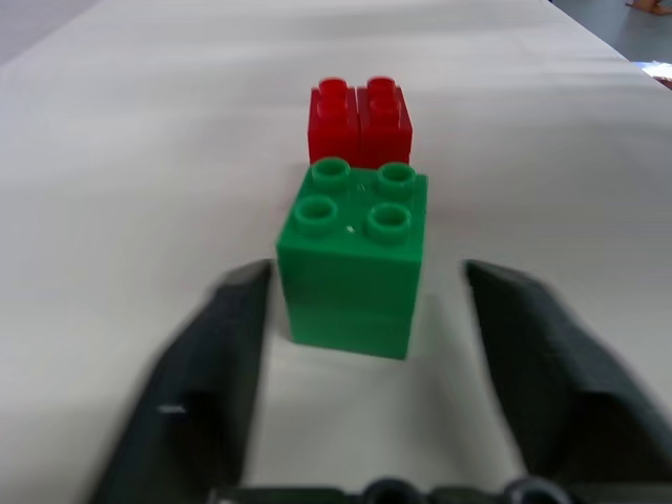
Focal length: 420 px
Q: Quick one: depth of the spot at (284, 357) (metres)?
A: 0.106 m
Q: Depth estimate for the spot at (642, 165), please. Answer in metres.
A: 0.164 m
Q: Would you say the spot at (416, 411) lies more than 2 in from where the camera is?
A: Yes
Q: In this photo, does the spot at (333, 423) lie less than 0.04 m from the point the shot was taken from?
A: No
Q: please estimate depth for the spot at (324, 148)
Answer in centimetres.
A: 12.7 cm
